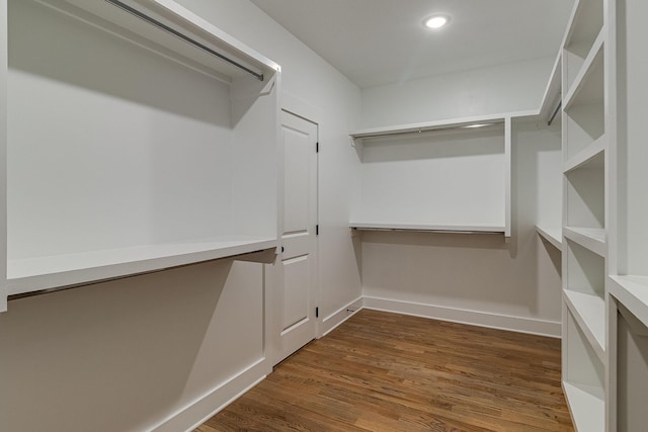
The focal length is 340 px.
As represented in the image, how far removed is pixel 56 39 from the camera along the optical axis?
1330 mm

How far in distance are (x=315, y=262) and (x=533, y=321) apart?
7.05ft

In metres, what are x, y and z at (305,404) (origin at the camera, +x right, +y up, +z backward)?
(-0.11, -1.14, -2.09)

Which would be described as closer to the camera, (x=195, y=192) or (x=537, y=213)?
(x=195, y=192)

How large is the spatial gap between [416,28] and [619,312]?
93.0 inches

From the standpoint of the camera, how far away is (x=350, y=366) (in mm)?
2564

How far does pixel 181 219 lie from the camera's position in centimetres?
185

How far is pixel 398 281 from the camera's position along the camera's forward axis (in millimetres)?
3859

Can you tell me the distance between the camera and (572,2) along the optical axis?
2309 mm

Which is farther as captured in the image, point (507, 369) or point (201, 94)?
point (507, 369)

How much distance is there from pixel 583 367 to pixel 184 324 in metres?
2.32

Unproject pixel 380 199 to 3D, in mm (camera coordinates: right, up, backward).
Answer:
(640, 185, -3922)

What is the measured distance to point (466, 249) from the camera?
3.54 meters

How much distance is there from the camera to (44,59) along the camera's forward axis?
1298mm

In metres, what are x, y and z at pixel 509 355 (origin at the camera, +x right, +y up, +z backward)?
(1.50, -1.12, -2.77)

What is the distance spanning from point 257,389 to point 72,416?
110cm

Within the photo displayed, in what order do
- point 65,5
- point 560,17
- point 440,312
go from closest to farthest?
point 65,5
point 560,17
point 440,312

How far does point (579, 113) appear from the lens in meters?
2.00

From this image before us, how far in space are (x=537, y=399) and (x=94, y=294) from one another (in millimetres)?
2514

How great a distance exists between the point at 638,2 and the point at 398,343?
2631 millimetres

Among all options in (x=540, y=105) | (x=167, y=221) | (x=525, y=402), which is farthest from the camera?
(x=540, y=105)

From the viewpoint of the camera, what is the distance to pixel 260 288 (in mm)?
2396

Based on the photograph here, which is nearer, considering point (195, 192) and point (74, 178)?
point (74, 178)
